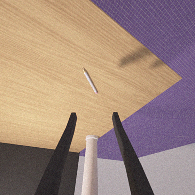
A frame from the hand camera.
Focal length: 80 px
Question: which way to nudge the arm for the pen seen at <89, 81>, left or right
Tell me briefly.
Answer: Left, judging by the image.

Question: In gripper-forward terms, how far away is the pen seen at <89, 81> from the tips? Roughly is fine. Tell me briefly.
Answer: Approximately 136 millimeters.

